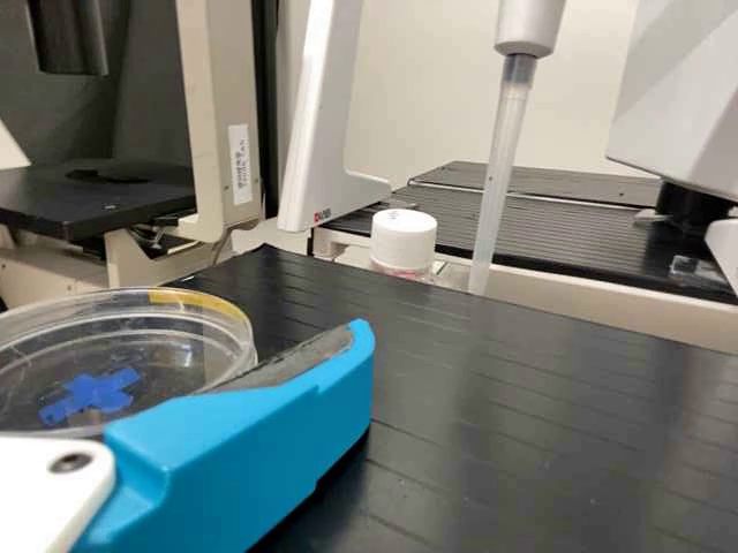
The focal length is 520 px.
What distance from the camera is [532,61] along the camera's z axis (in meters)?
0.231
